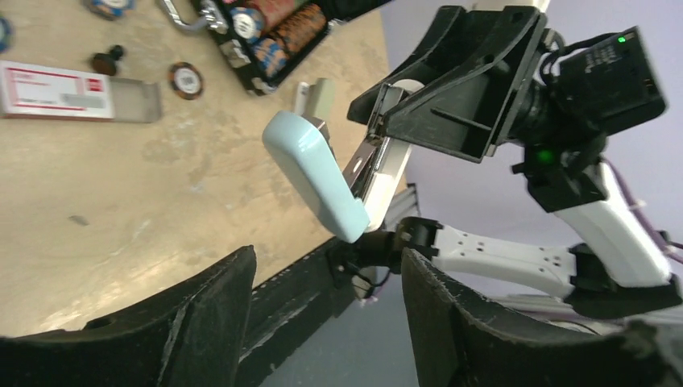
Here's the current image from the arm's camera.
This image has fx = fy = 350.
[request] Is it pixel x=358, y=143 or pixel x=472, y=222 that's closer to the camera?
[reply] Pixel x=358, y=143.
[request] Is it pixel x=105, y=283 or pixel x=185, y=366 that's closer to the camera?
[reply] Pixel x=185, y=366.
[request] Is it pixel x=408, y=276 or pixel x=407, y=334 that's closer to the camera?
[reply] Pixel x=408, y=276.
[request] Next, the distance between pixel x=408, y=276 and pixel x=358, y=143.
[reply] 55.2 cm.
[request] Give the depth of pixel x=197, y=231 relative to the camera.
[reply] 37.3 cm.
